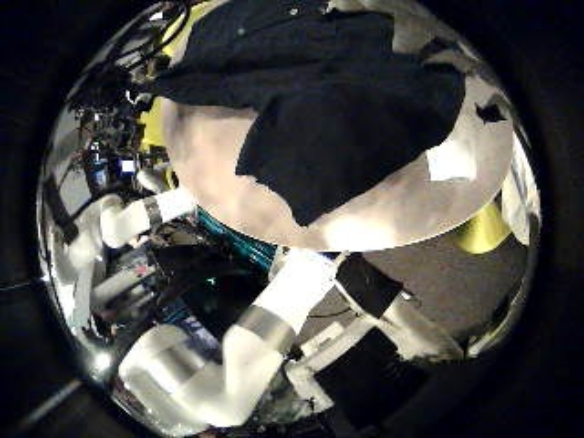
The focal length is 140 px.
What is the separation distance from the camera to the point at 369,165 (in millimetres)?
101

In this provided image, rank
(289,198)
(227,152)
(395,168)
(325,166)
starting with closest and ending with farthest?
(395,168) → (325,166) → (289,198) → (227,152)

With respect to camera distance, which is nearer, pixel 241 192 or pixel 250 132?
pixel 250 132

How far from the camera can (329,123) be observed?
0.338 feet

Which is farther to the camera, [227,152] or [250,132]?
[227,152]

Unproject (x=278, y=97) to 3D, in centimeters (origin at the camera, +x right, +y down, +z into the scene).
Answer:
(-0.9, -11.7, 11.0)

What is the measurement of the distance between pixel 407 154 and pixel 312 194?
95mm

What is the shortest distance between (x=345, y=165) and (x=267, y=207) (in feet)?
0.387

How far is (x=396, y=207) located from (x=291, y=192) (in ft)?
0.368

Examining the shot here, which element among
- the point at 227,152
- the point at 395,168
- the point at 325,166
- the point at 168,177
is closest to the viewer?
the point at 395,168

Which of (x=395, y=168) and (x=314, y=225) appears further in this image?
(x=314, y=225)

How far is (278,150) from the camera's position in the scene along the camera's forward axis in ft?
0.457

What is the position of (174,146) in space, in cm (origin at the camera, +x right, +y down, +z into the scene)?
(-30.9, -18.7, 28.1)

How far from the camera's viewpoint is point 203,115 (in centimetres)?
19.3

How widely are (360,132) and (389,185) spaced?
0.057 metres

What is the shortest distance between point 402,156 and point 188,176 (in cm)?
38.4

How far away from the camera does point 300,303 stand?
205mm

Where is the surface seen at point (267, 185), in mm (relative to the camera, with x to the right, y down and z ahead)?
(-25, -36, 164)

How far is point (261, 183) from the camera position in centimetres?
16.8

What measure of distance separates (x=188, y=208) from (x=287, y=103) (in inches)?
17.99

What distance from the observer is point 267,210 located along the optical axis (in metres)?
0.194

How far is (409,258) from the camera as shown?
27.90 inches

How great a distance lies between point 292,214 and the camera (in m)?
0.156
